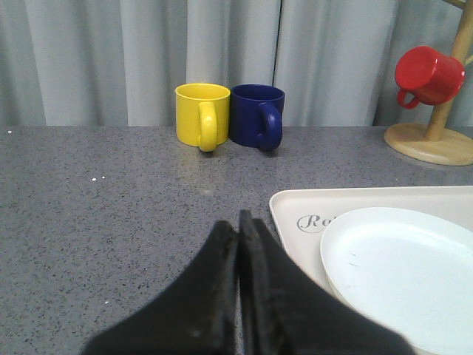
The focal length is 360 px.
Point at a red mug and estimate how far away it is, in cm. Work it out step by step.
Position in the image: (429, 74)
Opposite edges: (427, 47), (432, 104)
Span in the image = sqrt((432 - 427)**2 + (104 - 47)**2) = 57 px
Physical span ~ 8.4 cm
Depth = focal length * physical span / span in the image = 360 * 8.4 / 57 = 53.1 cm
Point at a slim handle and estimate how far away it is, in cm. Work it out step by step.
Position in the image: (270, 138)
Opposite edges: (270, 103), (270, 150)
Span in the image = 150 - 103 = 47 px
Physical span ~ 7.1 cm
Depth = focal length * physical span / span in the image = 360 * 7.1 / 47 = 54.4 cm
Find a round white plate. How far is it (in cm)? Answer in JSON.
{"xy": [397, 264], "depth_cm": 35.9}
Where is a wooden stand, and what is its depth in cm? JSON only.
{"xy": [432, 143], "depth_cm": 60.6}
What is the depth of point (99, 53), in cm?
61.4
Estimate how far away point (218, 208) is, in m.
0.432
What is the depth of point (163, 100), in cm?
64.4
